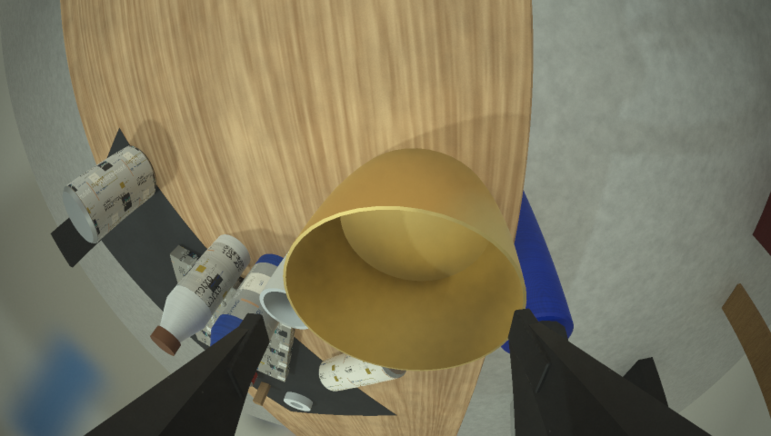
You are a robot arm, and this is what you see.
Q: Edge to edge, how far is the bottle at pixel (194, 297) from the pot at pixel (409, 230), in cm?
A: 12 cm
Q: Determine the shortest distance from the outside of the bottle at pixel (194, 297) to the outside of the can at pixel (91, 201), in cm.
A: 11 cm
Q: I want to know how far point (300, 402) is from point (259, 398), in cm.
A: 9 cm
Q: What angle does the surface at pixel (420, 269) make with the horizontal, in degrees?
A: 0°
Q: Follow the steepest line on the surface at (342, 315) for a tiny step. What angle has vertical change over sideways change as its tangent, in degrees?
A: 88°
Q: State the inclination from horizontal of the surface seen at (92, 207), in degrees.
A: 90°
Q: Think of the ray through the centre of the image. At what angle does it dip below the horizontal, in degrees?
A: 55°
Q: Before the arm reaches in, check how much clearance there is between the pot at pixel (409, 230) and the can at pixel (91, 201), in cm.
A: 23 cm
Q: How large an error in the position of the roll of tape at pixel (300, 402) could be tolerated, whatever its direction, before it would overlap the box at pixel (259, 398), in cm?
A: 4 cm
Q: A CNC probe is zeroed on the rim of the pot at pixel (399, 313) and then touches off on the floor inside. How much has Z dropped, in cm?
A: 9 cm
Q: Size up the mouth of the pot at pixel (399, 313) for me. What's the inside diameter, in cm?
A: 15 cm
